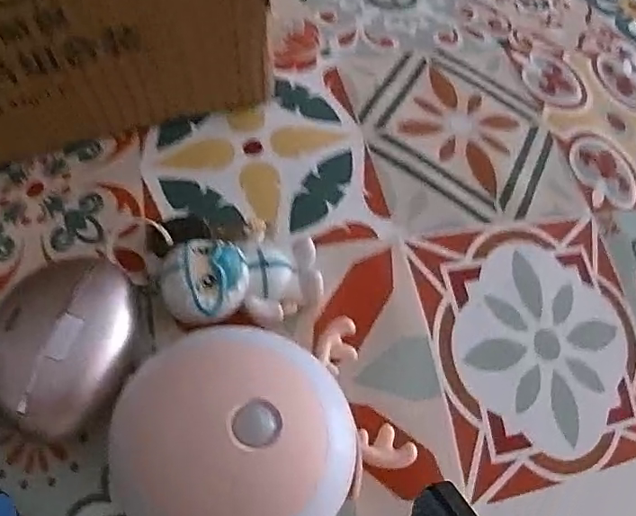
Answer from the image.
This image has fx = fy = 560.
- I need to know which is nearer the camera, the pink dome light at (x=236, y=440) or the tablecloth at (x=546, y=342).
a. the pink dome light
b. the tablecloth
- a
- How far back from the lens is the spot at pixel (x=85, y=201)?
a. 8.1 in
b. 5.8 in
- a
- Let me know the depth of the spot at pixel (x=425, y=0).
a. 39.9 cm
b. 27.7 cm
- b
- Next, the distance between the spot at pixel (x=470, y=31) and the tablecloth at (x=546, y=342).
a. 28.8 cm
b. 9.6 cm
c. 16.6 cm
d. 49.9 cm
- c
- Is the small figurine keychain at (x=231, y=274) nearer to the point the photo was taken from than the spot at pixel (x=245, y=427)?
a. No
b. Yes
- a
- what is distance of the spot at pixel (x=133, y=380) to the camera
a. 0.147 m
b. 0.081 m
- a
